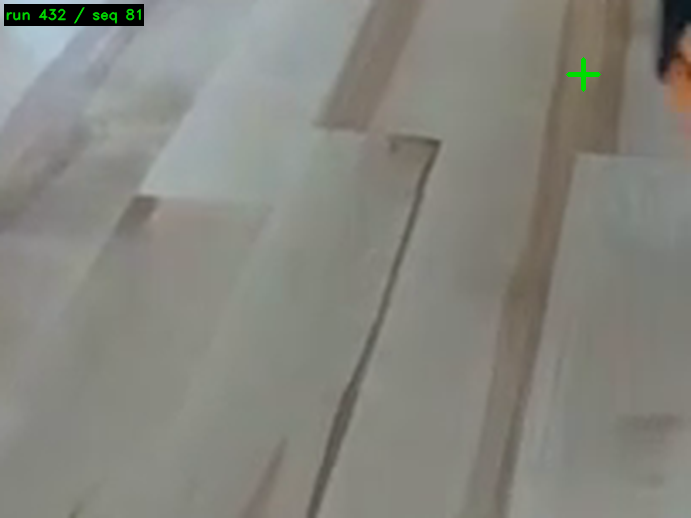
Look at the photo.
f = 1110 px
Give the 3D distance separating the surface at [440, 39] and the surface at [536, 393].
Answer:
18 cm.
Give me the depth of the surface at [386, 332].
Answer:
30 cm.
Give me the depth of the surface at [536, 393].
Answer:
28 cm.
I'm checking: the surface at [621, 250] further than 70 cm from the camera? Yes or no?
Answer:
No.
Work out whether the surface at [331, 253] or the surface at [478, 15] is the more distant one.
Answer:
The surface at [478, 15].
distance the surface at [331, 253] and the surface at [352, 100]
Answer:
8 cm.
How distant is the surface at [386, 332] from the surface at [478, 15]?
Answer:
17 cm.
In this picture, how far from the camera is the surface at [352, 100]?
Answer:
39 cm.
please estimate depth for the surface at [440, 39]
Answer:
42 cm.
